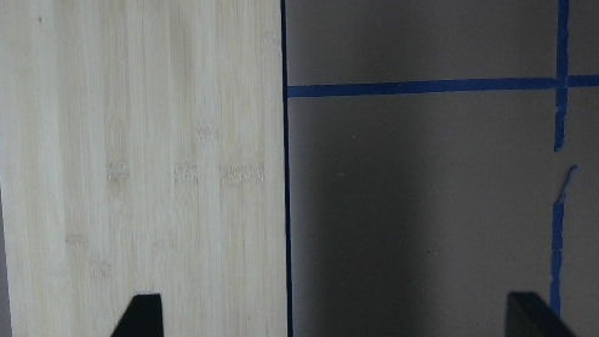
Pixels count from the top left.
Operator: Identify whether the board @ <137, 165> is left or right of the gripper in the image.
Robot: From what I can see, left.
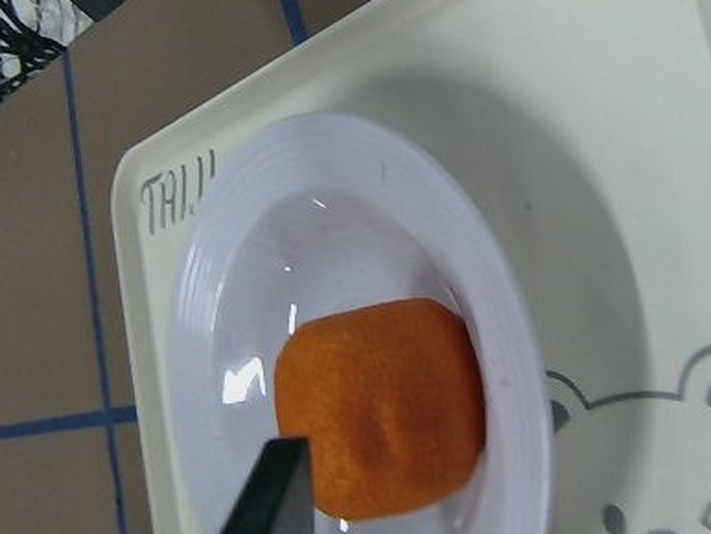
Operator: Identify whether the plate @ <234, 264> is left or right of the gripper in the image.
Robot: From what I can see, left.
